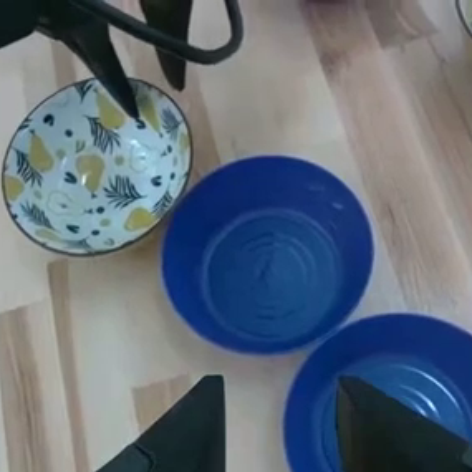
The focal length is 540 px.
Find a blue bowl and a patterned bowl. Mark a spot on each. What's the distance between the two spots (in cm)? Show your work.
Blue bowl: at (269, 240), depth ≈ 34.6 cm
Patterned bowl: at (96, 164), depth ≈ 36.9 cm
Difference across the image ≈ 12.9 cm
Depth difference = 36.9 − 34.6 = 2.3 cm
Straight-line distance = √(difference across the image² + depth difference²) = √(12.9² + 2.3²) = 13.1 cm
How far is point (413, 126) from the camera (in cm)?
35.6
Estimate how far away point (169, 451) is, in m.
0.073
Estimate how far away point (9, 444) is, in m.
0.337
